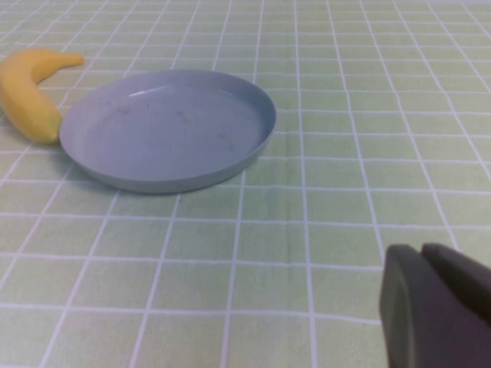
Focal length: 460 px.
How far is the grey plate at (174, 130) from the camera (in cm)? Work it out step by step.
Real size ≈ 18.4 cm
Edges: (60, 131), (271, 131)
Size in the image = 271 - 60 = 211 px
Depth = focal length × real size / size in the image = 460 × 18.4 / 211 = 40.1 cm
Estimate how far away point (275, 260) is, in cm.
31.2
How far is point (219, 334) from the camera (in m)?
0.271
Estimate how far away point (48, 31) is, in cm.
62.7
